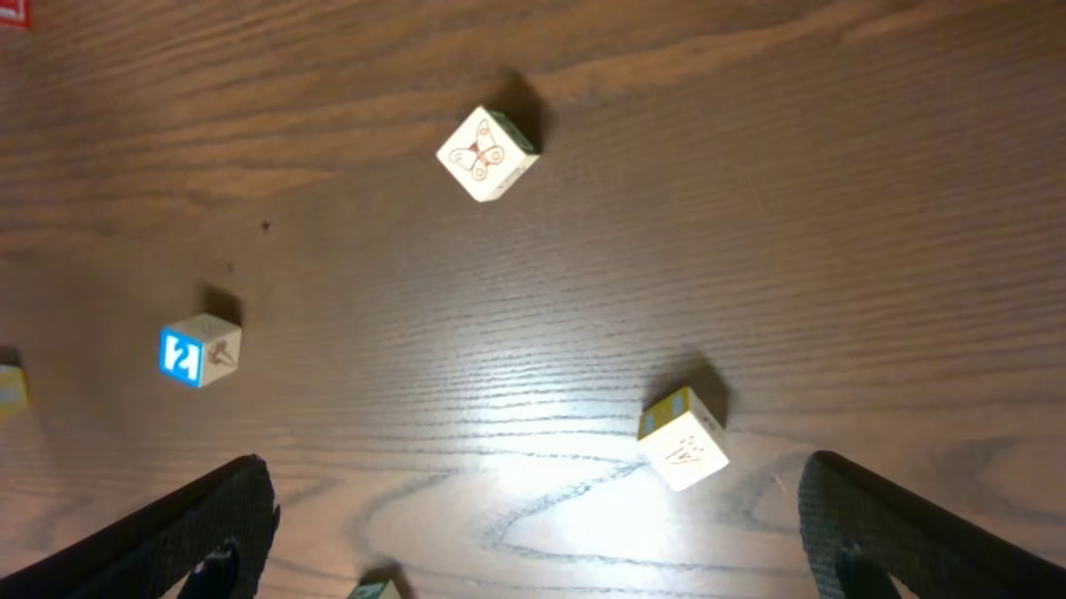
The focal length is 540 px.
which nearer the cube @ [487, 155] or the numbered block @ [202, 340]	The cube.
width of the cube @ [487, 155]	1.4 inches.
